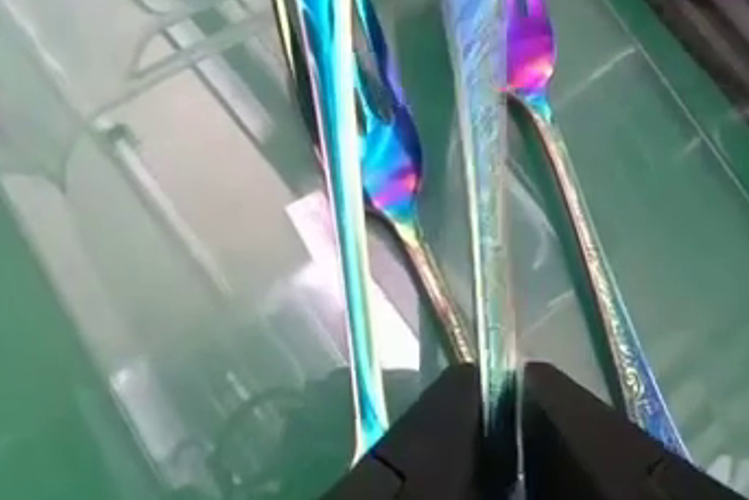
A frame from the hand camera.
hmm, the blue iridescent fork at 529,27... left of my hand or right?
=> Right, no doubt.
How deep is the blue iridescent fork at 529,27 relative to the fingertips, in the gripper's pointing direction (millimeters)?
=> Looks like 85 millimeters.
